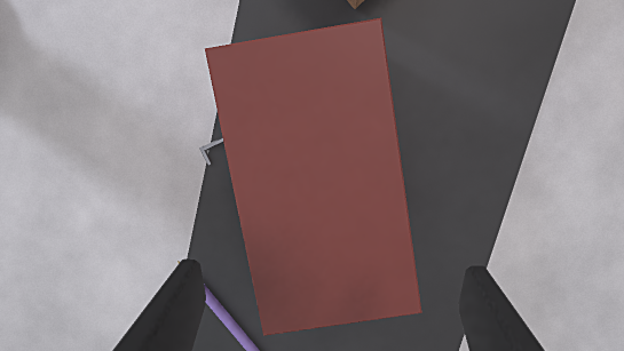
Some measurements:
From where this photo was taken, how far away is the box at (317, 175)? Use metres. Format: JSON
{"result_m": 0.195}

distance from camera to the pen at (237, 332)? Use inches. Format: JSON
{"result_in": 12.1}

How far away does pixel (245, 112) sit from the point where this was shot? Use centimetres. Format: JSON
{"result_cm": 19.1}

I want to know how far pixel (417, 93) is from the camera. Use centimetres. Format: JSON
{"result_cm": 27.6}

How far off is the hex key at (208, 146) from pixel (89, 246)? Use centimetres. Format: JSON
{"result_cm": 11.8}

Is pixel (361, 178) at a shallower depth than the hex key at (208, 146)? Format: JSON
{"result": true}

